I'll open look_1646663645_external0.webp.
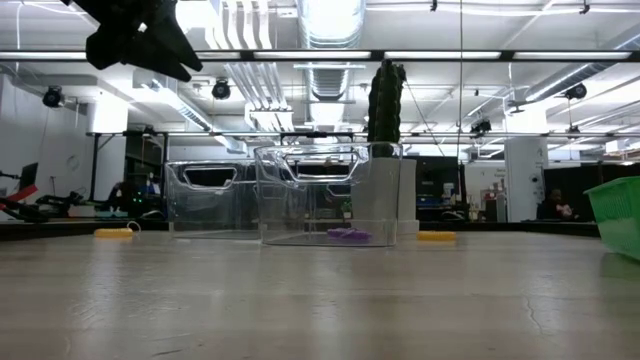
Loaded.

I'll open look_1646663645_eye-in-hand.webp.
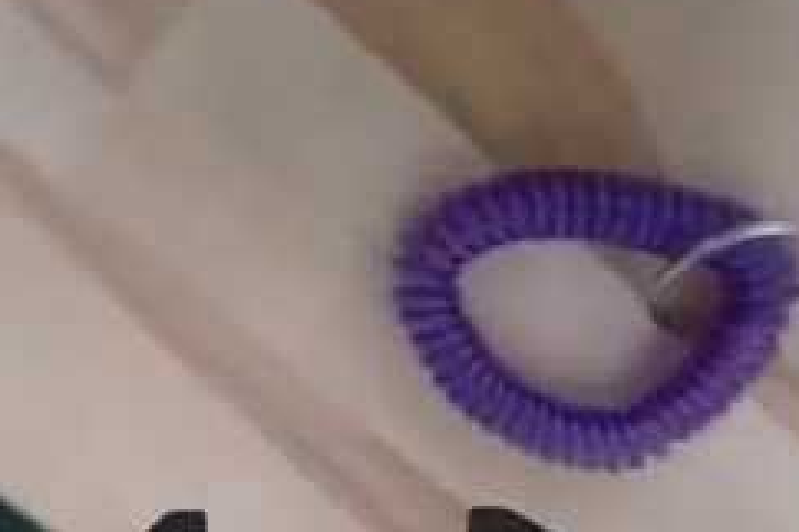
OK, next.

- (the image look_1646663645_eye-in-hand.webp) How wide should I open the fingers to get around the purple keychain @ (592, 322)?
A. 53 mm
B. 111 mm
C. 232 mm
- A
